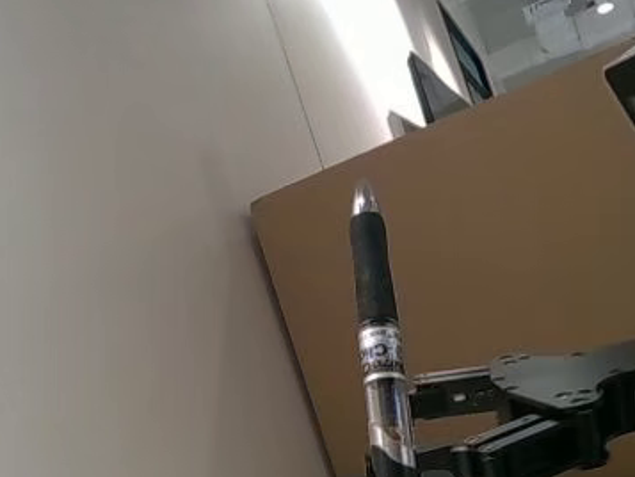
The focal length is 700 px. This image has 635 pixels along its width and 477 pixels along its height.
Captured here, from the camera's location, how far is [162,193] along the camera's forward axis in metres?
0.941

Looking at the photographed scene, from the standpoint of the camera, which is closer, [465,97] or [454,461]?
[454,461]

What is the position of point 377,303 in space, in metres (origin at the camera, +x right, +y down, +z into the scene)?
(0.016, 0.017, 0.182)

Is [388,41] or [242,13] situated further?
[388,41]

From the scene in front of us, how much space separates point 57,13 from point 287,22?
78.9 centimetres

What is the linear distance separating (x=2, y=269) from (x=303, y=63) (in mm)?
1039

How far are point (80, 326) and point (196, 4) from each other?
2.241ft

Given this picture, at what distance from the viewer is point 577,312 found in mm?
874

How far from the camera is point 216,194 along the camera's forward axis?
3.480 ft

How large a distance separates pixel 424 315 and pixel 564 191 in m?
0.254

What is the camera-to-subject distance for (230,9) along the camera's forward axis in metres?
1.333

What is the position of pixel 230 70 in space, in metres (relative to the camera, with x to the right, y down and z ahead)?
(-0.150, -0.292, 1.248)

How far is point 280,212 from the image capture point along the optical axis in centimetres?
108.8

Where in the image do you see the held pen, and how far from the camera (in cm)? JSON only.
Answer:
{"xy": [377, 363], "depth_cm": 17.3}

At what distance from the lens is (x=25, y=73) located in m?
0.791

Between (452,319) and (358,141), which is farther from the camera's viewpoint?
(358,141)

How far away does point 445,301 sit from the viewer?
957 millimetres

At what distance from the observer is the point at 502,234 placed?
921mm
